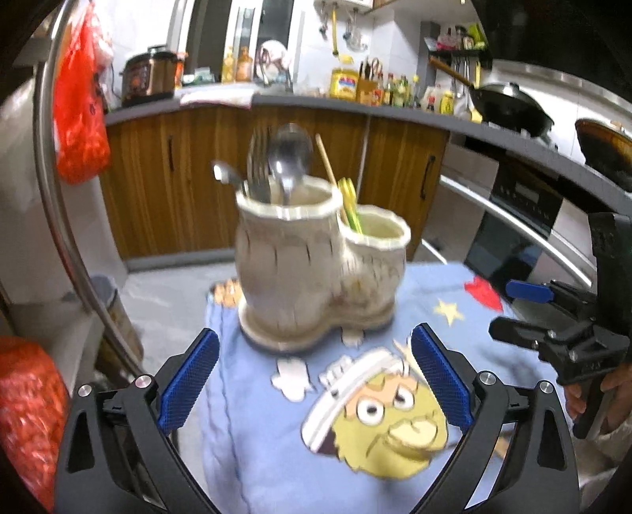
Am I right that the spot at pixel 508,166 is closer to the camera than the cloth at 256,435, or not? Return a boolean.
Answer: False
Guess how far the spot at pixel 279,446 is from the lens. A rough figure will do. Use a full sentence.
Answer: The z-distance from the camera to the spot at pixel 279,446 is 155 mm.
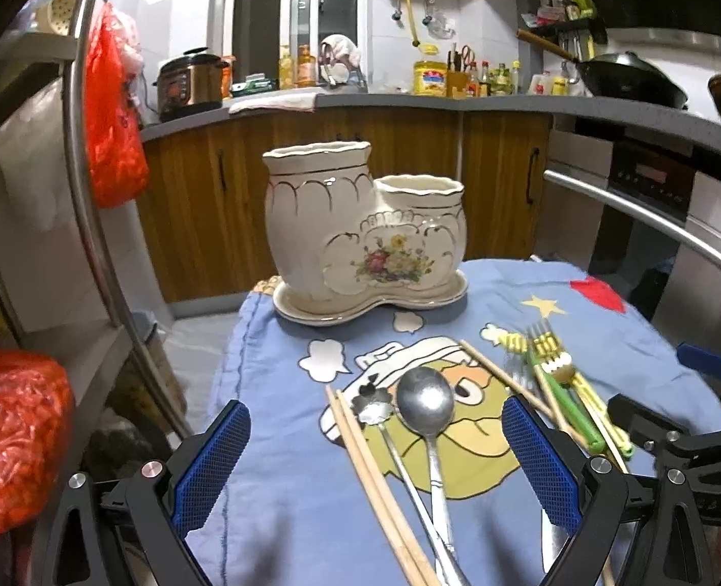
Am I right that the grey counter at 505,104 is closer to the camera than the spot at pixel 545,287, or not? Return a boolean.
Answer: False
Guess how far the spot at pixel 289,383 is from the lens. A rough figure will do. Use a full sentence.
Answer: The z-distance from the camera to the spot at pixel 289,383 is 220 mm.
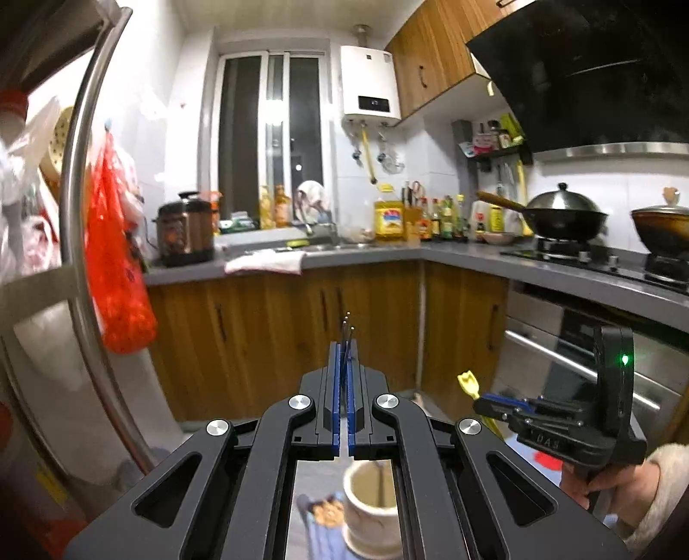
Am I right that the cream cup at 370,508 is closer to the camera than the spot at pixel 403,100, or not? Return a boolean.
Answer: True
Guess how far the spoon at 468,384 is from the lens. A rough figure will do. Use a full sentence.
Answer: The z-distance from the camera to the spoon at 468,384 is 241 mm.
